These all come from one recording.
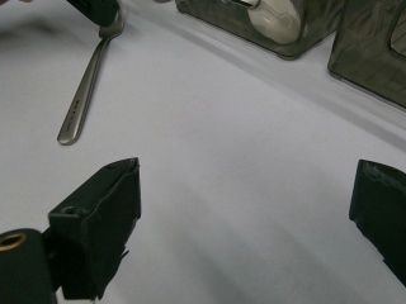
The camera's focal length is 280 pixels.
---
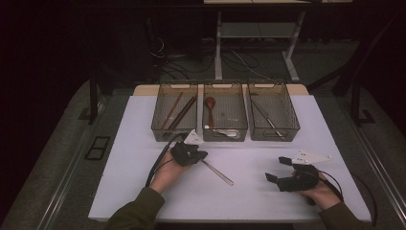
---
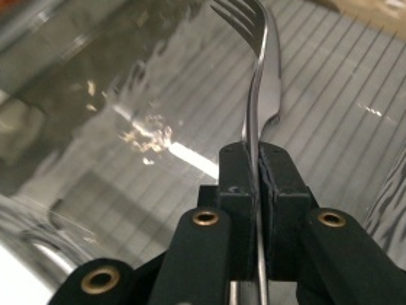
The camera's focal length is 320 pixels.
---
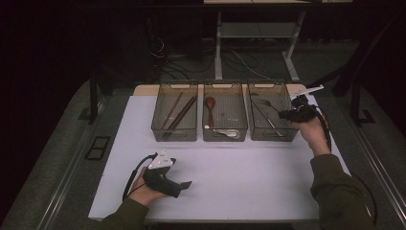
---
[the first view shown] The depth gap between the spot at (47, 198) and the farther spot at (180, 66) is 6.2cm.
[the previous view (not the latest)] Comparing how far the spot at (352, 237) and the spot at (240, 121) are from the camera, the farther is the spot at (240, 121).
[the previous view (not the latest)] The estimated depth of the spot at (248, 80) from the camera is 21.1cm.
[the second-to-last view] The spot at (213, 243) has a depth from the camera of 6.3cm.
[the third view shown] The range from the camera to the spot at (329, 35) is 22.6cm.
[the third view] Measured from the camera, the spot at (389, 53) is 21.6cm away.
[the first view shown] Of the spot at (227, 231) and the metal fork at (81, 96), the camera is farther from the metal fork at (81, 96).
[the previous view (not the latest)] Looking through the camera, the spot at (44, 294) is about 16.7cm away.
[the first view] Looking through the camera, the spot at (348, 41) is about 16.6cm away.
